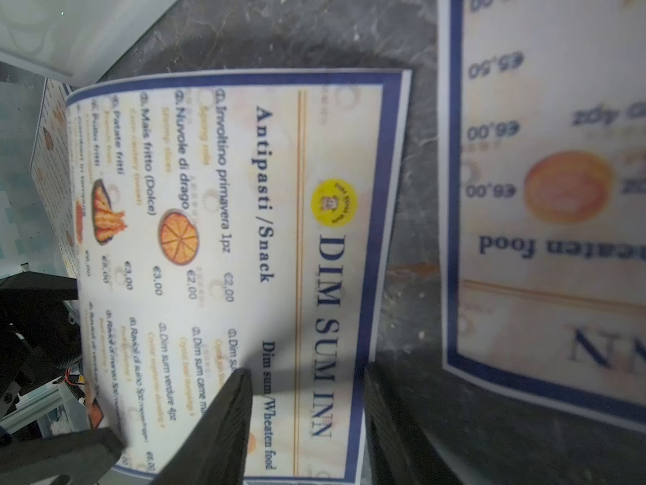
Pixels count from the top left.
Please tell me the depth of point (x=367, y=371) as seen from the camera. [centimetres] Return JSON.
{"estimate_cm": 9.2}

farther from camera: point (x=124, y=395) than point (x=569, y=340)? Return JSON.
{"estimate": true}

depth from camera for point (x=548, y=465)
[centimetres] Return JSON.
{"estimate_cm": 7.6}

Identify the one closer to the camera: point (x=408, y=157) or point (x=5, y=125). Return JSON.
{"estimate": "point (x=408, y=157)"}

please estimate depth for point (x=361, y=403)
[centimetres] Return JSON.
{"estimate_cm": 10.2}

